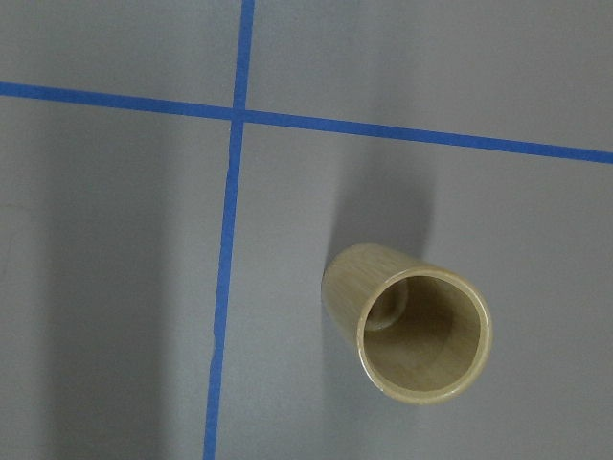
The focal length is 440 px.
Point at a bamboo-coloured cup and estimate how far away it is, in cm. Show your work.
Position in the image: (416, 321)
Edge pixels: (322, 296), (486, 359)
Apparent span = √((486 - 322)² + (359 - 296)²) = 176 px
Actual span ≈ 13.1 cm
Distance = focal length × actual span / apparent span = 440 × 13.1 / 176 = 32.8 cm
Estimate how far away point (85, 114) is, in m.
0.345
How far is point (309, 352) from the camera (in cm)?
38.0
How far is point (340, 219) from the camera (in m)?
0.374
